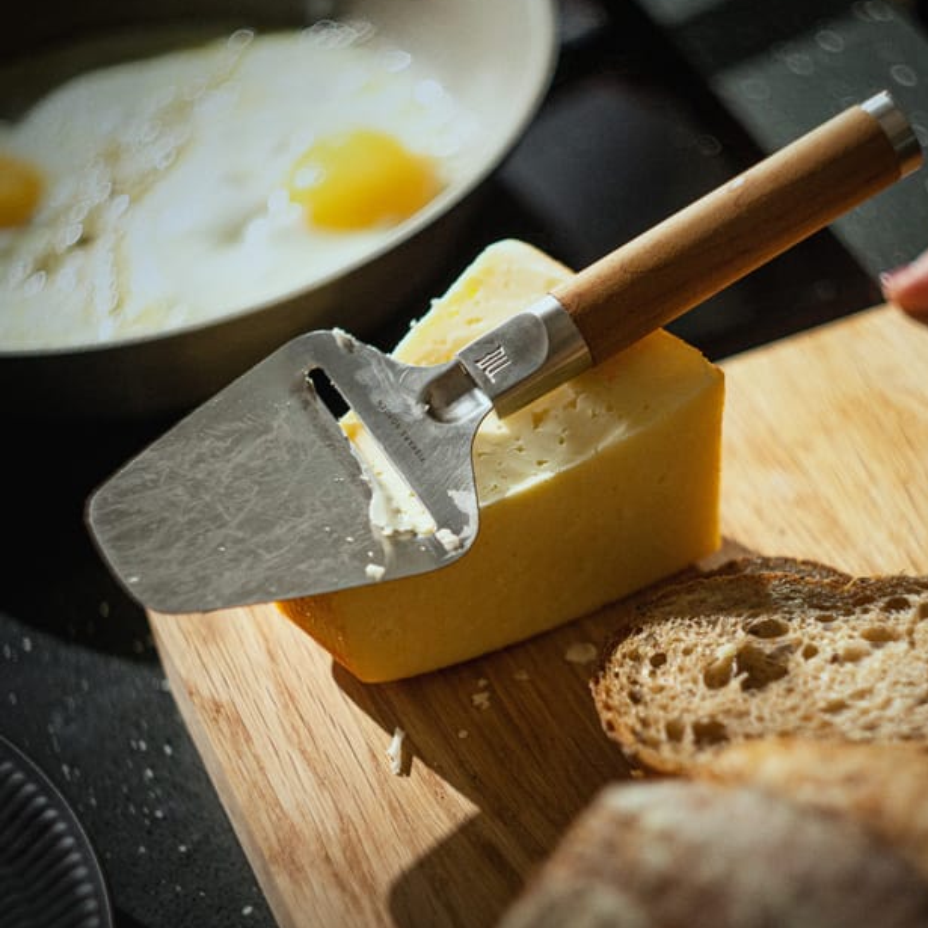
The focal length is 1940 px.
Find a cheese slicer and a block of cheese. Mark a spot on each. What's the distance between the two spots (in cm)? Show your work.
Cheese slicer: pixel (406, 430), depth ≈ 48.1 cm
Block of cheese: pixel (545, 491), depth ≈ 48.9 cm
Offset across the image ≈ 3.8 cm
Depth offset = 48.9 - 48.1 = 0.8 cm
Distance = √(offset across the image² + depth offset²) = √(3.8² + 0.8²) = 3.9 cm
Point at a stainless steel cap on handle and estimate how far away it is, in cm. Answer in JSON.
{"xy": [895, 129], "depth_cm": 49.2}
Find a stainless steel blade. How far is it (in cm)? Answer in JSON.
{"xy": [287, 485], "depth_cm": 47.1}
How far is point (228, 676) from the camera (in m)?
0.519
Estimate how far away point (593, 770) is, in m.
0.492
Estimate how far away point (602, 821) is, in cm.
39.7
